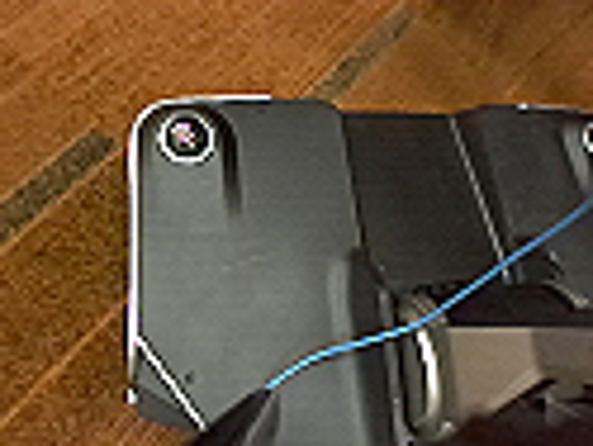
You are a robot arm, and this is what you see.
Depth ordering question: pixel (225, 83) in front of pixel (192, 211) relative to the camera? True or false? false
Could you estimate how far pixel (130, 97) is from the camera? Roughly 0.759 m from the viewpoint.
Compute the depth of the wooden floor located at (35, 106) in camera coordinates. It's 0.733 m away.
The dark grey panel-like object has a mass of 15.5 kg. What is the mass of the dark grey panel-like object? 15.5 kg
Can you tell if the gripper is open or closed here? No, the gripper's jaws can't be made out clearly enough in this photo to say whether it is open or closed.
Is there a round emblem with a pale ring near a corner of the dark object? Yes, there is a round dark emblem with a pale ring near one of its corners.
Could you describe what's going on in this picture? A dark grey, panel-like object with a rounded corner and a ringed circular mark sits in front of a brown wood-grained surface. A thin blue line, like a cable, curves across it, and there are some metallic and beige parts toward the lower right. The picture is quite blurry.
